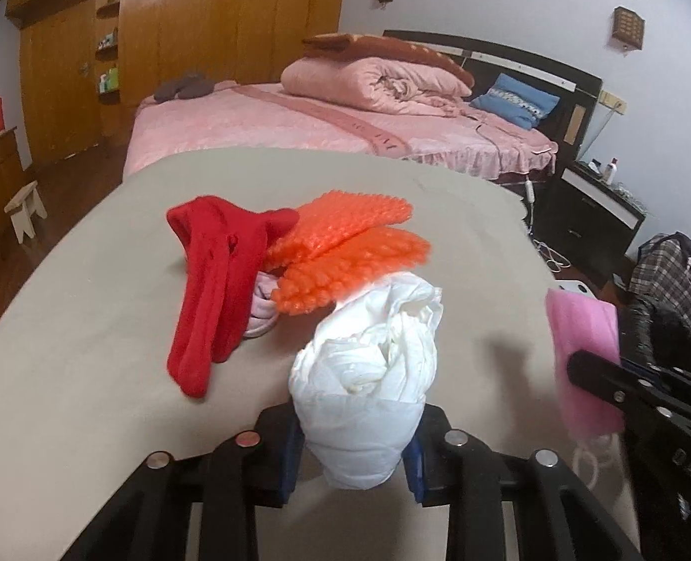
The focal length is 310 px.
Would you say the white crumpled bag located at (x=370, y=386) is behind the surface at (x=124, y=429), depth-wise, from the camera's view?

No.

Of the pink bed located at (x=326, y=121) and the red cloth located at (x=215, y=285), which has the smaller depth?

The red cloth.

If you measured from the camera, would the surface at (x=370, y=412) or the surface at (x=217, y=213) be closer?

The surface at (x=370, y=412).

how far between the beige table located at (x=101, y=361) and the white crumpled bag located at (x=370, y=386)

18 centimetres.

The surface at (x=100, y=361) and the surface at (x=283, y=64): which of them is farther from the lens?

The surface at (x=283, y=64).

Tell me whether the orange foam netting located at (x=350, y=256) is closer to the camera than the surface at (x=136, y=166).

Yes.

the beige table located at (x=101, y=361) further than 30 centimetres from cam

No.

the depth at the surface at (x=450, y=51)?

169 centimetres.

